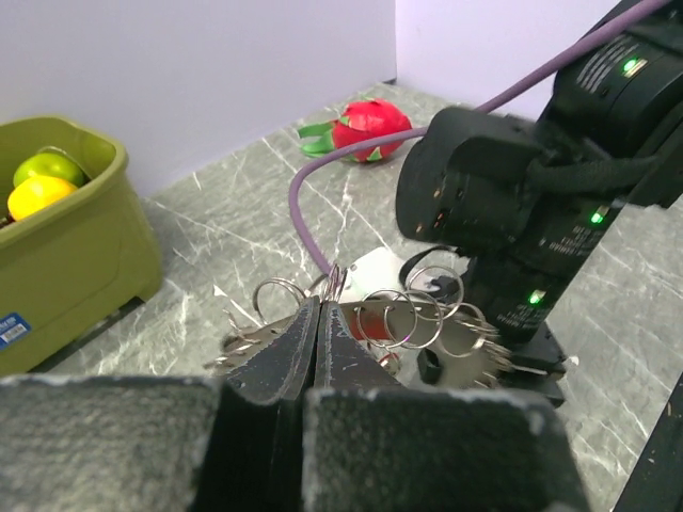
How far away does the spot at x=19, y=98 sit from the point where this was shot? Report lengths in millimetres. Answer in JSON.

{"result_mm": 524}

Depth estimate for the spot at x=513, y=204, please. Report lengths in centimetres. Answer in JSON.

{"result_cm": 20.8}

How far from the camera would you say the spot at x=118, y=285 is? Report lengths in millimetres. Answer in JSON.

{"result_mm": 457}

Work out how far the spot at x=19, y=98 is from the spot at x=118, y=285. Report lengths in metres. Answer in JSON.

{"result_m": 0.292}

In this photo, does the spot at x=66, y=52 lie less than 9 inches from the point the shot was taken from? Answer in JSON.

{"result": false}

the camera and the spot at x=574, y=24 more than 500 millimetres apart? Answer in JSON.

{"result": true}

